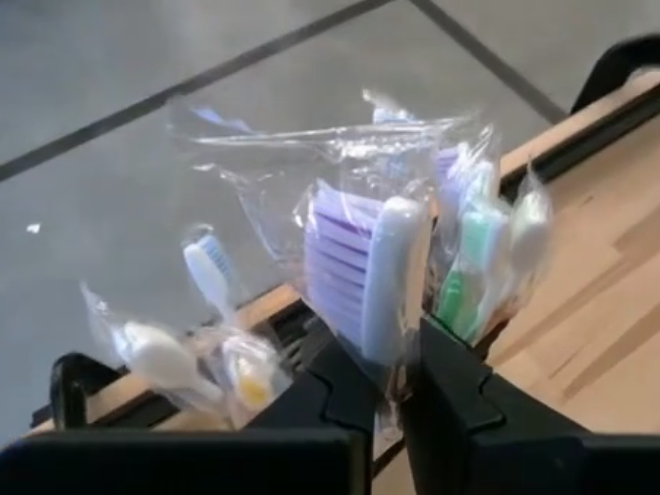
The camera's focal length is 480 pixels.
Estimate the distance between the camera and the spot at pixel (341, 90). In centimeters, please. Return JSON.
=> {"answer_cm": 165.1}
From where this photo was taken, how far away is the spot at pixel (204, 268)? In centimeters, please. Return JSON.
=> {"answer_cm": 20.4}
What distance separates the wrapped toothbrush at pixel (384, 284) from the camera? In centimeters, please. Return JSON.
=> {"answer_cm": 8.2}
